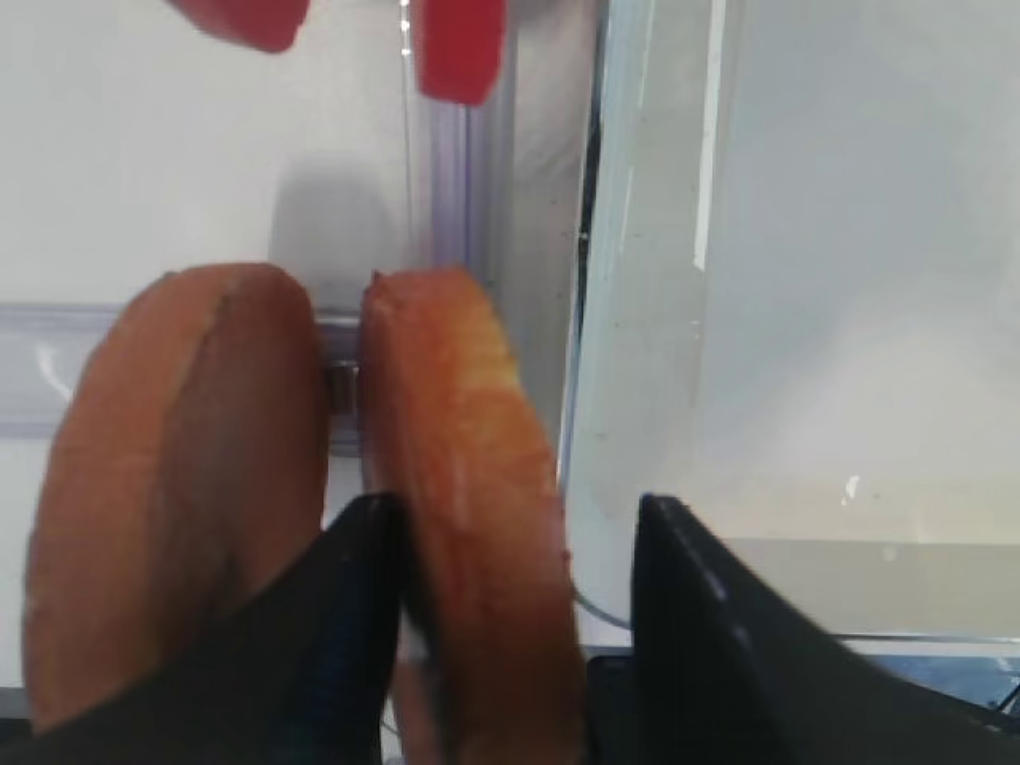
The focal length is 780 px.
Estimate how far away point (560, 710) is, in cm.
9.2
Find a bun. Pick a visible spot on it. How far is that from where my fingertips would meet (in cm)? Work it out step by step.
Where the fingertips would meet: at (518, 526), depth: about 12.1 cm
Bun: at (469, 494), depth: about 9.2 cm
Forward = object depth - fingertip depth = 9.2 - 12.1 = -2.9 cm
Right of the fingertips: about -0.6 cm
Down from the fingertips: about -1.0 cm
Total distance = sqrt(forward^2 + right^2 + down^2) = sqrt((-2.9)^2 + (-0.6)^2 + (-1.0)^2) = 3.1 cm
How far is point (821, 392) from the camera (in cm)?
18.9
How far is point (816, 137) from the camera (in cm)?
15.9
